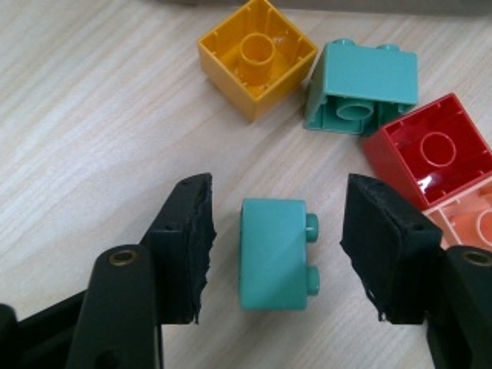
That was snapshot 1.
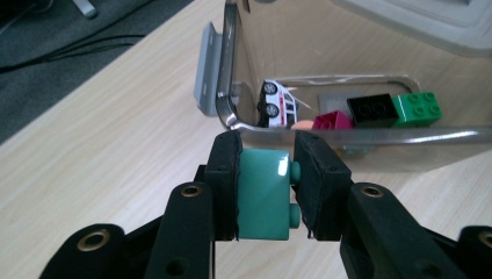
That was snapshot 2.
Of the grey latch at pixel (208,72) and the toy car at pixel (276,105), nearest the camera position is the grey latch.
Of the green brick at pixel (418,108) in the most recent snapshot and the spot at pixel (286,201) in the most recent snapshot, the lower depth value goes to the spot at pixel (286,201) in the most recent snapshot.
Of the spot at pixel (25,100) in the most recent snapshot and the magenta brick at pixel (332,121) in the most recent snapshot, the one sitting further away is the spot at pixel (25,100) in the most recent snapshot.
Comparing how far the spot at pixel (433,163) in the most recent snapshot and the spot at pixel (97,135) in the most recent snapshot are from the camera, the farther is the spot at pixel (97,135) in the most recent snapshot.
